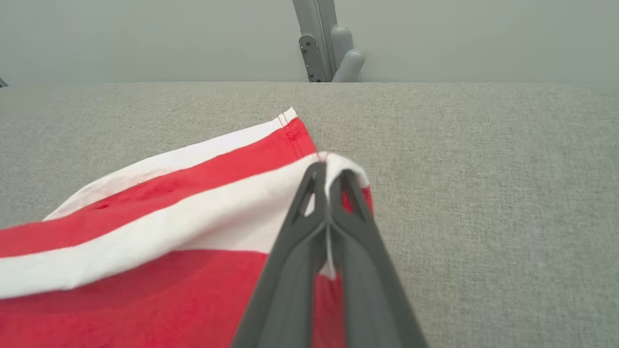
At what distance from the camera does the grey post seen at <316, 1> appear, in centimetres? 57.2 centimetres
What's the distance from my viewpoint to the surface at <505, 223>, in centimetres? 22.8 centimetres
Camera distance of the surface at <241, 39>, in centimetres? 66.4 centimetres
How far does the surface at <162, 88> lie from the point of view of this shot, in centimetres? 41.3 centimetres
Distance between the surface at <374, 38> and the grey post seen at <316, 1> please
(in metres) 0.126 metres
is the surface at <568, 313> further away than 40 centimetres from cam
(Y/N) N
